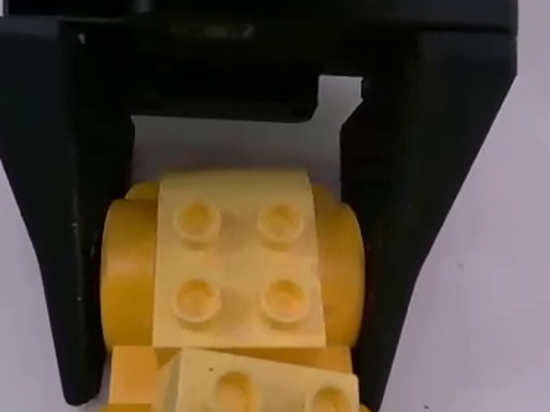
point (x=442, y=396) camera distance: 0.143 meters
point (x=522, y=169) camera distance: 0.186 meters
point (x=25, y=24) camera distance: 0.097 meters
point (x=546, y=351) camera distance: 0.153 meters
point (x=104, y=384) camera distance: 0.131 meters
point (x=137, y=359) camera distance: 0.111 meters
